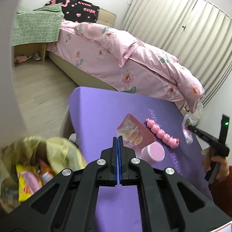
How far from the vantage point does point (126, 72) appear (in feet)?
2.40

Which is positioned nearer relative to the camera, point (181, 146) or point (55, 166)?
point (55, 166)

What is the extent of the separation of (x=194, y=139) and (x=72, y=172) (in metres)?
0.57

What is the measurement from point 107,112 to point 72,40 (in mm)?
1063

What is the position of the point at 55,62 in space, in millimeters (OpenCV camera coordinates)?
(-826, -732, 1219)

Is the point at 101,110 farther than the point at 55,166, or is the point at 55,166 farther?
the point at 101,110

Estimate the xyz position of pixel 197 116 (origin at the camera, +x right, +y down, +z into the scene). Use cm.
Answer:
(148.1, 1.8, 160.2)

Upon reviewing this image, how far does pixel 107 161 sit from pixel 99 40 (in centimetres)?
83.5

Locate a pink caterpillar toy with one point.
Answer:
[161,134]

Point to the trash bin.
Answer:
(33, 167)

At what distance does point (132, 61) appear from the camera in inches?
26.29

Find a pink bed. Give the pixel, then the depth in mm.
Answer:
(126,65), 706 mm

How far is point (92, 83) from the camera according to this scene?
97.1cm

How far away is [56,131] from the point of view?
0.73 meters

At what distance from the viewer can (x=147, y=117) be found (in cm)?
40.2

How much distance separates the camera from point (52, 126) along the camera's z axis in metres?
0.75

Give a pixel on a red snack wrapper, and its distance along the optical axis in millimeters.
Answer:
[134, 132], 148 millimeters

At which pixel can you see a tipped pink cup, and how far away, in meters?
(152,152), 0.217 meters

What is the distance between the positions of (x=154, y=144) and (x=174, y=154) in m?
0.16

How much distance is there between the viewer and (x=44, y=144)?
0.20 metres

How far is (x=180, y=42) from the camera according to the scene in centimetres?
160.8

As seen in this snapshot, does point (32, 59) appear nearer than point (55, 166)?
No
